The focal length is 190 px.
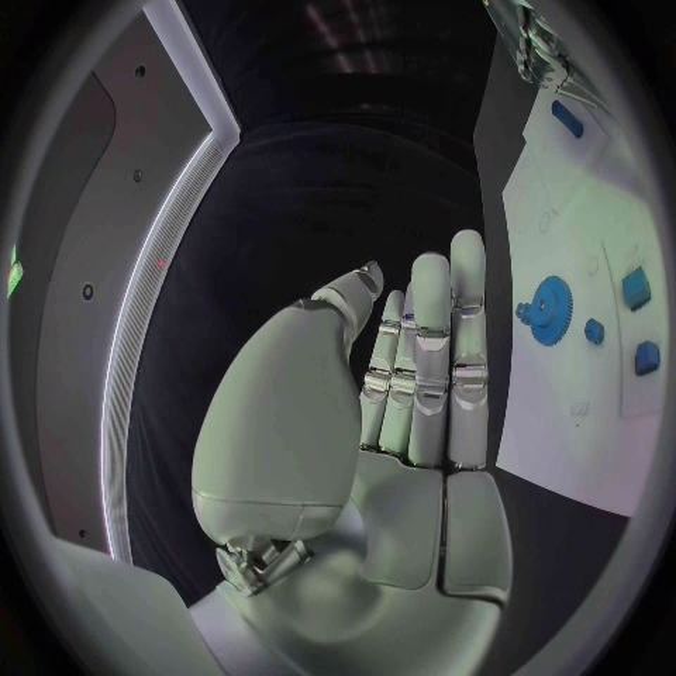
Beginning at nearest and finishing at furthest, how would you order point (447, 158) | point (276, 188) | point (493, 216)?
1. point (493, 216)
2. point (447, 158)
3. point (276, 188)

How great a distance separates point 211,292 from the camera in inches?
32.55

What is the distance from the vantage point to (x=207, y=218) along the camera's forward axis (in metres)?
0.917

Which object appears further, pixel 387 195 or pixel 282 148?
pixel 282 148

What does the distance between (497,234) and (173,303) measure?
1446 millimetres

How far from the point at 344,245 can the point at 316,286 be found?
0.170 m

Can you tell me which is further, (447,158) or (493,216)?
(447,158)

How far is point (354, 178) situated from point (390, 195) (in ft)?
0.596

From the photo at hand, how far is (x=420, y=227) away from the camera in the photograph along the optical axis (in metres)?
0.653

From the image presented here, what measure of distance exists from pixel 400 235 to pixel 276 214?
56.8cm

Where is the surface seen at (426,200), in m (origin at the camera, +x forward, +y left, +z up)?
(0.657, -0.350, 0.453)

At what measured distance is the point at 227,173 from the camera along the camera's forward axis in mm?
946

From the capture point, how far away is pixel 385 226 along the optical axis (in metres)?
0.684

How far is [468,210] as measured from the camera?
2.011 feet

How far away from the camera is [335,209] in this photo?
0.738 meters

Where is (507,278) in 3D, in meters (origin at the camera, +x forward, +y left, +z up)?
(0.235, -0.274, 0.080)

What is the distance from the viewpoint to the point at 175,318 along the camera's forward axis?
86.4cm
